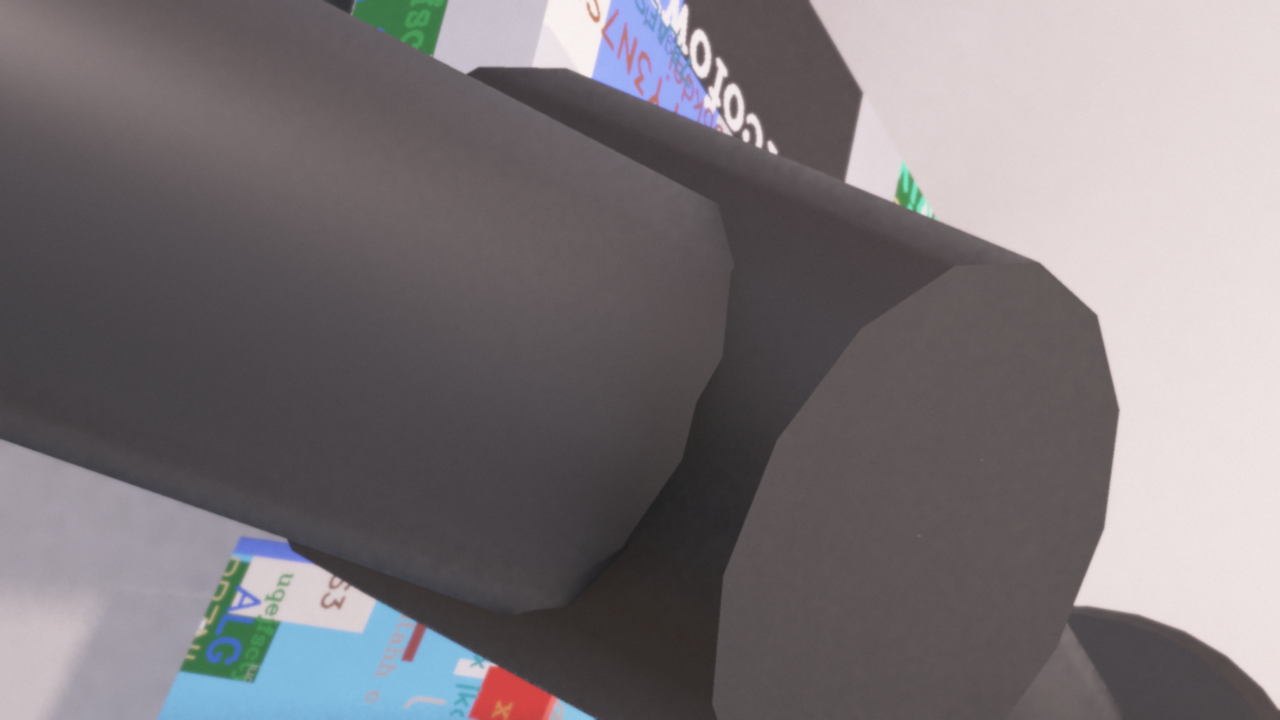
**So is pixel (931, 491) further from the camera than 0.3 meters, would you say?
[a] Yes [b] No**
a

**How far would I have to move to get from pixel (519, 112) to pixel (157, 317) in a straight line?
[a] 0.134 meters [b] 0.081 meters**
b

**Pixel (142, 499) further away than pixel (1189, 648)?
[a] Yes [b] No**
a

